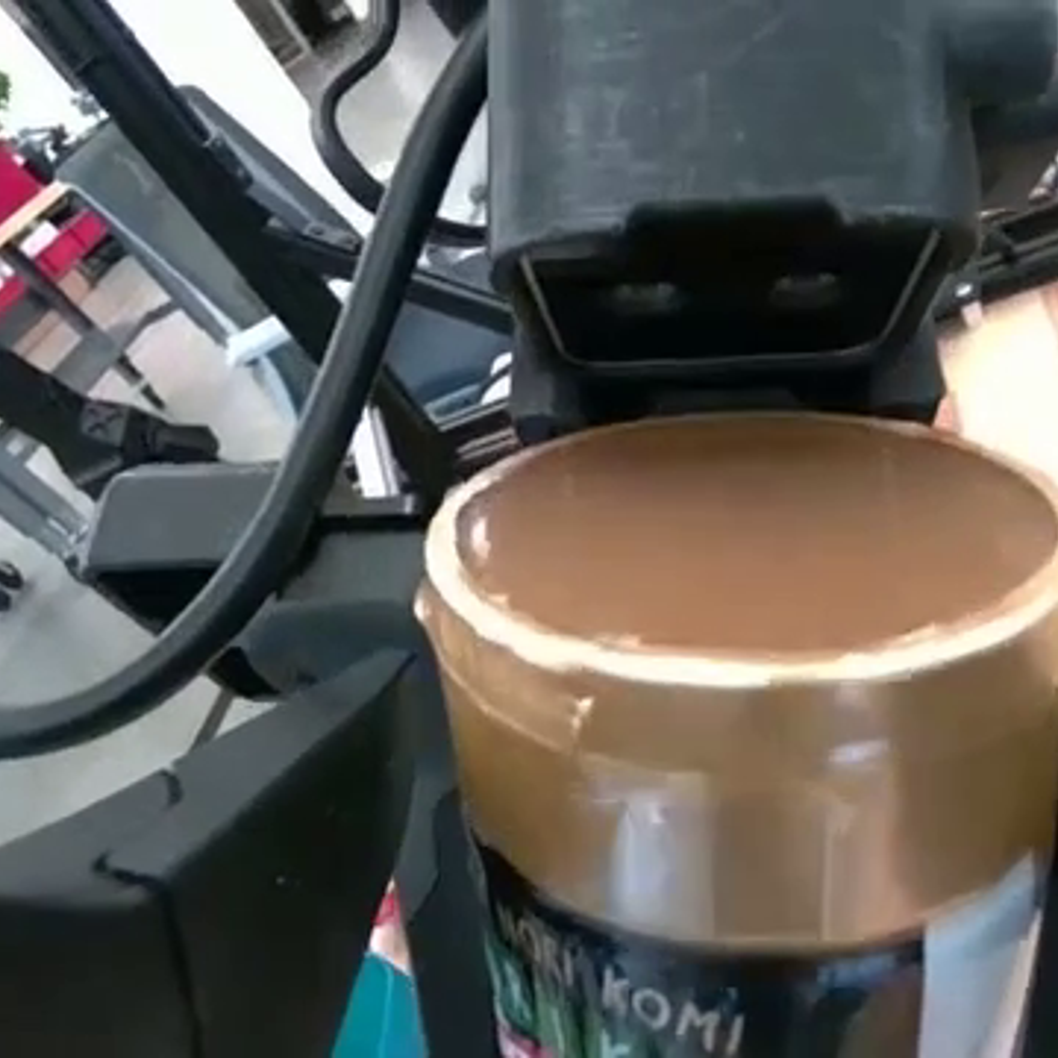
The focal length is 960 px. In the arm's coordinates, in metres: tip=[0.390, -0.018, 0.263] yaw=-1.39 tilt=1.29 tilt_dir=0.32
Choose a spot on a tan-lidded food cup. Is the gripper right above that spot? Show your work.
Tan-lidded food cup: at (768, 627)
Where the gripper would land: (721, 693)
Error right in the picture: about 0.014 m
Error up in the picture: about -0.022 m, after correcting for the viewing angle (in raw pixels, the point is above the landing spot)
Picture right, in the arm's axes = (cos(yaw), sin(yaw)) = (cos(-1.39), sin(-1.39)) = (0.180, -0.984)
Picture up, in the arm's axes = (-sin(yaw), cos(yaw)) = (0.984, 0.180)
Move = error right * picture right + error up * picture up = 0.014 * (0.180, -0.984) + (-0.022) * (0.984, 0.180) = (-0.019, -0.018) m
Target = tip + move = (0.390, -0.018) + (-0.019, -0.018) = (0.371, -0.036) m
Length of the move = sqrt((-0.019)^2 + (-0.018)^2) = 0.026 m
Lined up (within 0.02 m)? 0.026 >= 0.02, so no
